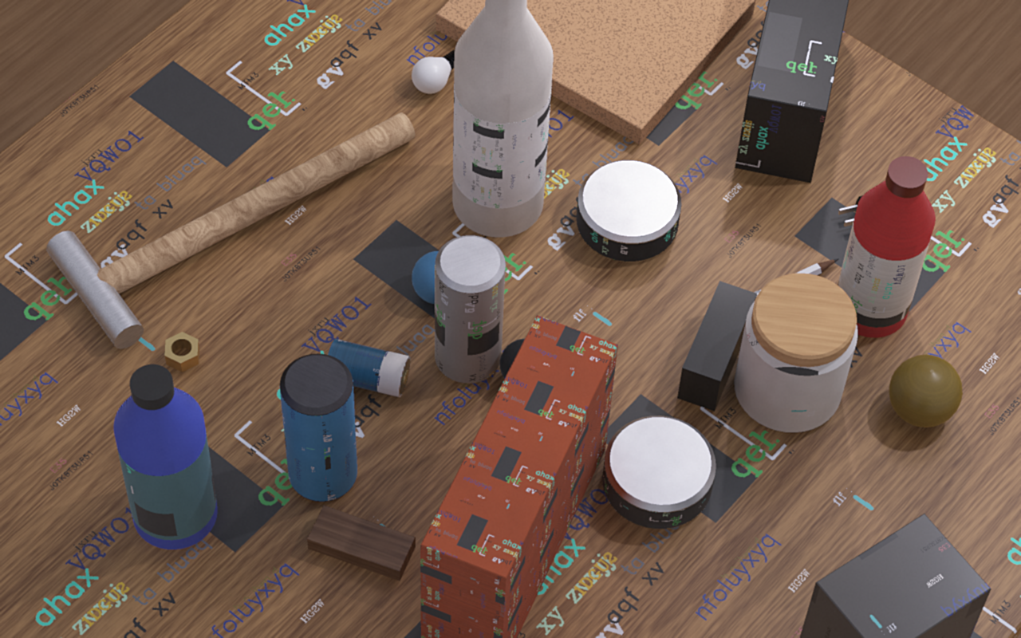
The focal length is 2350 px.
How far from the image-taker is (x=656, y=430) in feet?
5.917

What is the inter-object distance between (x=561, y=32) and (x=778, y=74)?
21.7 cm

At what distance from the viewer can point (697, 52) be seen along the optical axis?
2.033 metres

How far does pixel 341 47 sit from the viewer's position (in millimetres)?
2053

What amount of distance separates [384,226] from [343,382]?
273 mm

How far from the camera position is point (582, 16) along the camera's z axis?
2.052 meters

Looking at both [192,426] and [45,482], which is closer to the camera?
[192,426]

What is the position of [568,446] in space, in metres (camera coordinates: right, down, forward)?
(0.041, 0.090, 1.659)

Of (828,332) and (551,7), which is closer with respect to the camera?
(828,332)

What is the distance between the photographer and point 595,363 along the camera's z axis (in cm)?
169.9

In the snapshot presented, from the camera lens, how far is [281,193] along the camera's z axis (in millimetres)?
1934

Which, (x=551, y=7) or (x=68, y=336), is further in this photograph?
(x=551, y=7)

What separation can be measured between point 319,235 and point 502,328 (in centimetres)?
20.1

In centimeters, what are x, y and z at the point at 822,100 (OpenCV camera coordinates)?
(25.3, -17.8, 191.0)

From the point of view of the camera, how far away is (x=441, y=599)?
1666 millimetres

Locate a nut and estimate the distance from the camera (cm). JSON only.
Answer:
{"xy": [179, 344], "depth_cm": 186.9}

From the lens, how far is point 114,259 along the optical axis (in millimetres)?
1921

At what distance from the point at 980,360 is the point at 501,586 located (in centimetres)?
49.7

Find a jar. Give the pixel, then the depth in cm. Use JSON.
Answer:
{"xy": [796, 352], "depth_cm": 175.9}
